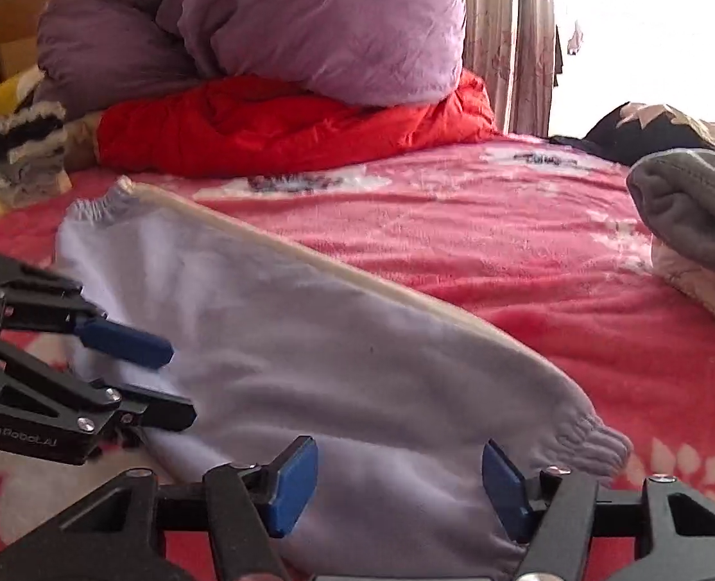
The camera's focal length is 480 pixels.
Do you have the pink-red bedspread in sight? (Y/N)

Y.

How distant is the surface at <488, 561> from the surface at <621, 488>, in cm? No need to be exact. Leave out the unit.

9

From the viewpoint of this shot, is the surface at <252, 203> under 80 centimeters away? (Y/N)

Y.

